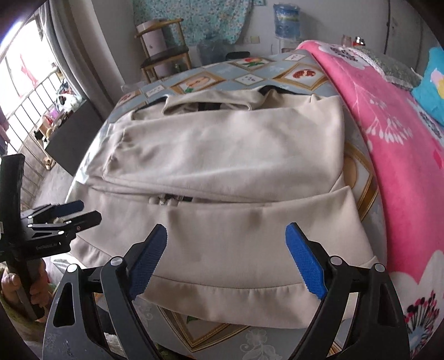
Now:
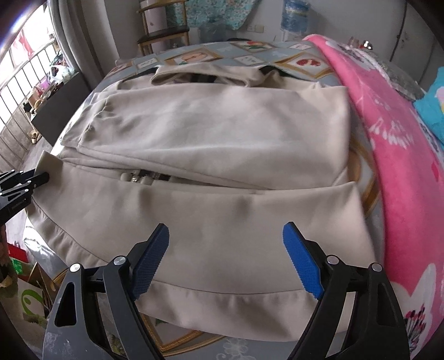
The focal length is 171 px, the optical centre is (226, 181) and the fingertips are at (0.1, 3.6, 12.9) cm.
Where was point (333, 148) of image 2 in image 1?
[329, 158]
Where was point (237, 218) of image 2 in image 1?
[250, 227]
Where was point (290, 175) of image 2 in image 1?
[291, 188]
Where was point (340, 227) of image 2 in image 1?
[338, 228]
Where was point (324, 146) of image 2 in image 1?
[321, 157]
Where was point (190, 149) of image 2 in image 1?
[206, 173]
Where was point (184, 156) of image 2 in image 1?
[202, 179]
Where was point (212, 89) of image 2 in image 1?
[219, 115]
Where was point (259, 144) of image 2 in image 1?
[263, 163]
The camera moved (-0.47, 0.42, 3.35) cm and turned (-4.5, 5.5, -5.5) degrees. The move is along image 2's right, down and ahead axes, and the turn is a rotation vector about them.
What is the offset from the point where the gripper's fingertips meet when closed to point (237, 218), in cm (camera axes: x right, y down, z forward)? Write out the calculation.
Match in image 1: (250, 227)
Lens distortion: small
Without the rotation = (250, 227) rotated by (4.5, -5.5, 5.5) degrees = (229, 214)
Parallax in x = 229 − 237 = -8 px, too small to triangulate
Depth by eye ≈ 13.8 cm
Right of the camera = (x − centre x) × depth / focal length = (237 − 226) × 13.8 / 171 = 0.9 cm
Down from the camera = (y − centre y) × depth / focal length = (218 − 181) × 13.8 / 171 = 3.0 cm
Offset = (right, down, depth) − fingertips = (0.9, 3.0, 13.8) − (0.1, 3.6, 12.9) = (0.8, -0.6, 0.9) cm
Is that point where the fingertips would close? maybe
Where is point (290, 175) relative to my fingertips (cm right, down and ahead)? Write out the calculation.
Match in image 1: (291, 188)
Lens distortion: too large to triangulate
Depth by eye ≈ 14.3 cm
Right of the camera ≈ 5.6 cm
Down from the camera ≈ -0.5 cm
Offset = (right, down, depth) − fingertips = (5.6, -0.5, 14.3) − (0.1, 3.6, 12.9) = (5.5, -4.1, 1.4) cm
Is that point where the fingertips would close? no
